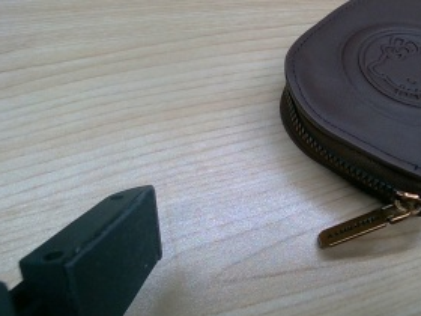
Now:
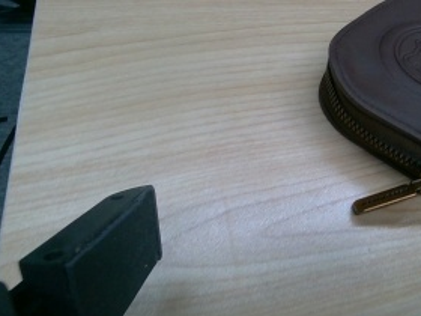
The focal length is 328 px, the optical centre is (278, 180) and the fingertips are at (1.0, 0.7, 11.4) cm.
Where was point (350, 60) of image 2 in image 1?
[309, 73]
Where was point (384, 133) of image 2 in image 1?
[348, 155]
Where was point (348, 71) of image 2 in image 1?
[306, 87]
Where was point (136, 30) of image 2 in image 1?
[74, 45]
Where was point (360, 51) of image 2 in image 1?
[320, 62]
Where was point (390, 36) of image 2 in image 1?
[353, 43]
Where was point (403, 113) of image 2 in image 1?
[369, 133]
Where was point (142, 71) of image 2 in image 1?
[81, 93]
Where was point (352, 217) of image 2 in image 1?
[318, 251]
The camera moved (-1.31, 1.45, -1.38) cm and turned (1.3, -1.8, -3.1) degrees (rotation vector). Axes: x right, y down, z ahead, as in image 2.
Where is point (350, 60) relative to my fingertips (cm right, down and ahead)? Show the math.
Match in image 1: (309, 73)
Lens distortion: small
With the camera's turn undone = (309, 73) rotated by (-1.3, 1.8, 3.1) degrees = (325, 83)
Shift in x = 325 - 350 = -25 px
Pixels from centre = 325 - 278 = 47 px
Depth = (focal length × move right - pixels from centre × move ahead) / shift = (328 × (-1.31) - 47 × (-1.38)) / (-25) = (-429.68 - (-64.86)) / (-25) = -364.82 / (-25) = 14.6 cm
Right of the camera = (x - centre x) × depth / focal length = (350 - 278) × 14.6 / 328 = 3.2 cm
Down from the camera = (y - centre y) × depth / focal length = (60 - 180) × 14.6 / 328 = -5.3 cm
Offset = (right, down, depth) - fingertips = (3.2, -5.3, 14.6) - (1.0, 0.7, 11.4) = (2.2, -6.0, 3.2) cm
Between the fingers? no
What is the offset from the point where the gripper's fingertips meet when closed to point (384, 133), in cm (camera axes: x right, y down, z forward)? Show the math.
Match in image 1: (348, 155)
Lens distortion: small
With the camera's turn undone = (348, 155) rotated by (-1.3, 1.8, 3.1) degrees = (360, 166)
Shift in y = 166 - 133 = 33 px
Pixels from centre = 166 - 180 = -14 px
Depth = (focal length × move down - pixels from centre × move ahead) / shift = (328 × 1.45 - (-14) × (-1.38)) / 33 = (475.6 - 19.32) / 33 = 456.28 / 33 = 13.8 cm
Right of the camera = (x - centre x) × depth / focal length = (384 - 278) × 13.8 / 328 = 4.5 cm
Down from the camera = (y - centre y) × depth / focal length = (133 - 180) × 13.8 / 328 = -2.0 cm
Offset = (right, down, depth) - fingertips = (4.5, -2.0, 13.8) - (1.0, 0.7, 11.4) = (3.5, -2.7, 2.4) cm
Between the fingers? no
